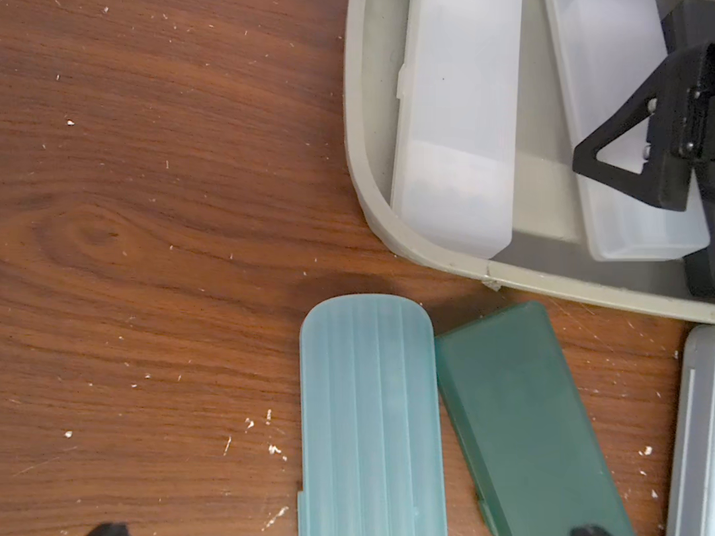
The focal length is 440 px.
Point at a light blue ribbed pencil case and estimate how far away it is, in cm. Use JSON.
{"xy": [372, 498], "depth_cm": 23.3}
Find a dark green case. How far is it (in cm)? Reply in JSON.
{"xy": [504, 379], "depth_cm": 25.0}
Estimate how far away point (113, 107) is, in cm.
26.1
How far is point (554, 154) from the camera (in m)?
0.307
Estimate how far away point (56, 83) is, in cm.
25.8
